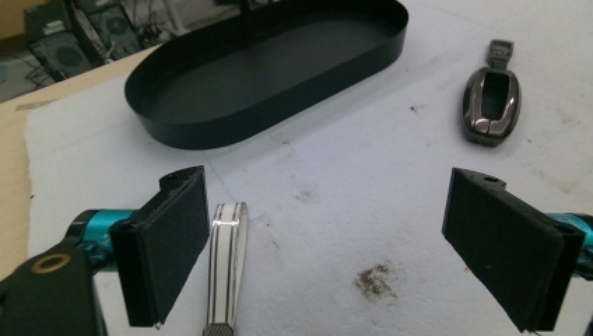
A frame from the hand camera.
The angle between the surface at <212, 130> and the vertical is 1 deg.
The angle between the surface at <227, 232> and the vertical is 84 deg.
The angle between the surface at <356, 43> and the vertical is 90 deg.
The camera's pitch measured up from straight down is 40 deg.
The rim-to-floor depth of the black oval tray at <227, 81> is 3 cm.
